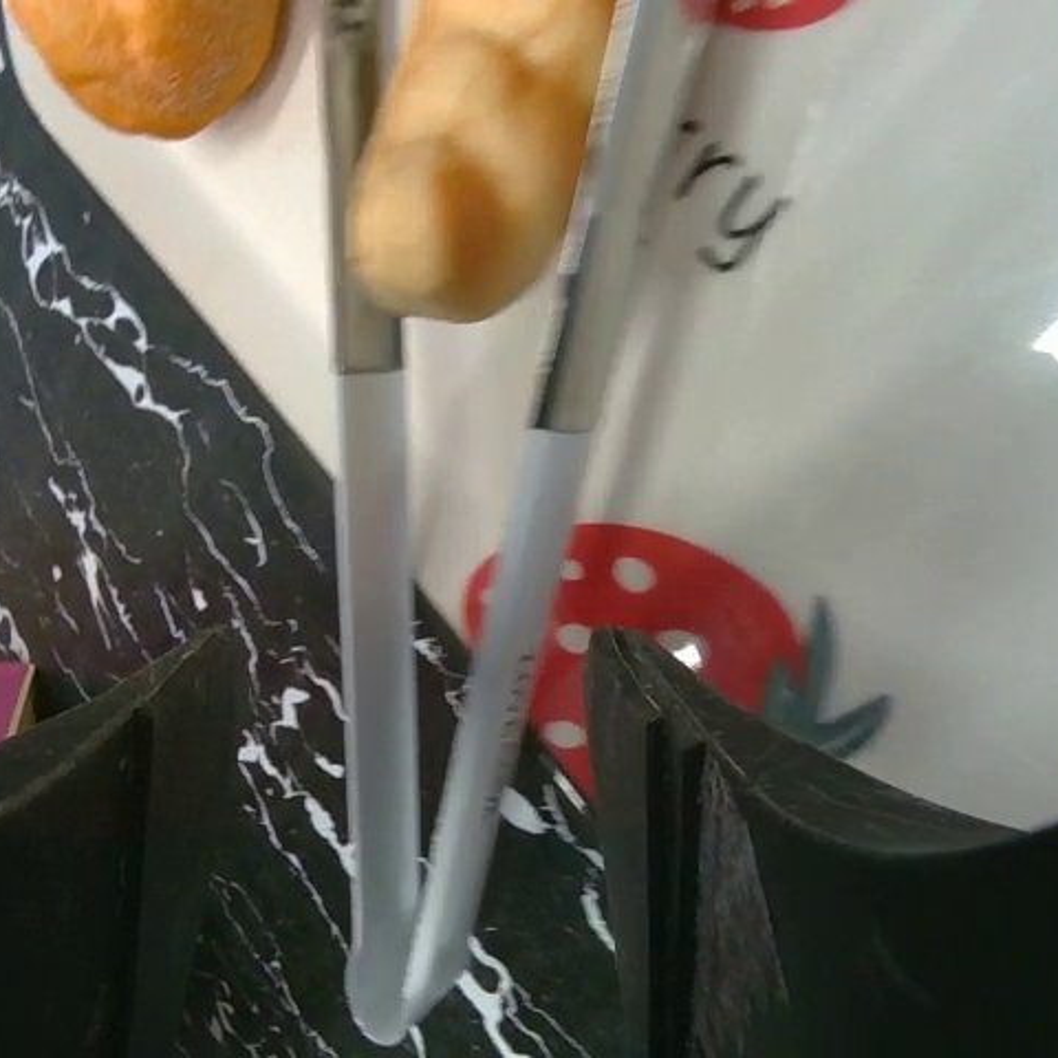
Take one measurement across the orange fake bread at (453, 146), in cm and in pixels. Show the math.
Actual span: about 2.9 cm
Edges: (374, 130), (579, 172)
Apparent span = sqrt((579 - 374)^2 + (172 - 130)^2) = 209 px
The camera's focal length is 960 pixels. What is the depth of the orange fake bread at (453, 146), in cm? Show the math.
Depth = focal length * actual span / apparent span = 960 * 2.9 / 209 = 13.3 cm
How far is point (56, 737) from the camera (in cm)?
10.1
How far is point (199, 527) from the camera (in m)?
0.288
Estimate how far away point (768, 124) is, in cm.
15.4
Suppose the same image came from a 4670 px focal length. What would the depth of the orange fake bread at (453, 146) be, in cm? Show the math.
Depth = focal length * actual span / apparent span = 4670 * 2.9 / 209 = 64.8 cm
